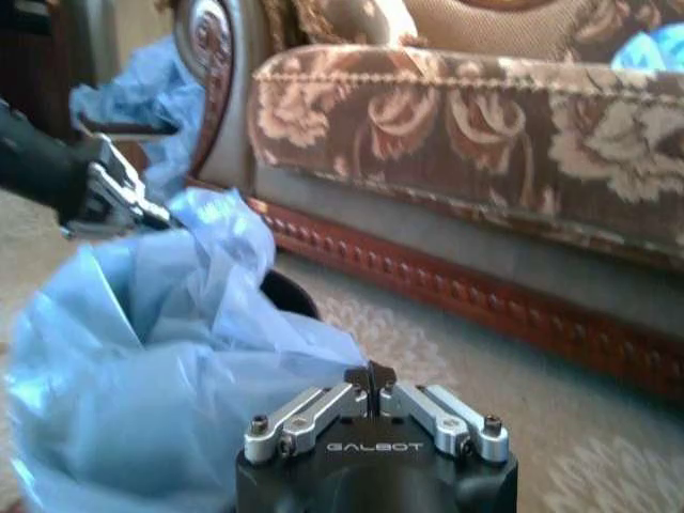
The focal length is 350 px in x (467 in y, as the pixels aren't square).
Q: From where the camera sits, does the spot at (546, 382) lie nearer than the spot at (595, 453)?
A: Nope.
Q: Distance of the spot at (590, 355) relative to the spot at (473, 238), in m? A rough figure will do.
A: 0.27 meters.
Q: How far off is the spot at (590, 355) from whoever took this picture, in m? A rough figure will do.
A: 0.66 meters.
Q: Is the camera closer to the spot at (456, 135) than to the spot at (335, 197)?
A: Yep.
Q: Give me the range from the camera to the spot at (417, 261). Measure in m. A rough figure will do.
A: 0.78 meters.
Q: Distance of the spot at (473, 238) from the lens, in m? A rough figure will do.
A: 0.72 meters.
